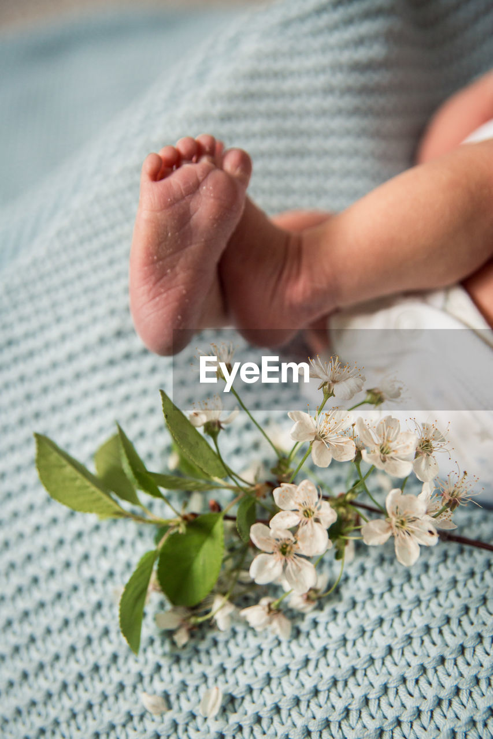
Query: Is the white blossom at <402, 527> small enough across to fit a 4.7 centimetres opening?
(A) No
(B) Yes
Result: (B) Yes
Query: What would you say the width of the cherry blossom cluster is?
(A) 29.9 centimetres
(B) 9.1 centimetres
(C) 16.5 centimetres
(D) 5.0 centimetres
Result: (B) 9.1 centimetres
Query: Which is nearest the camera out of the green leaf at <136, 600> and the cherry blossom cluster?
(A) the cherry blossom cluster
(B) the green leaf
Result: (A) the cherry blossom cluster
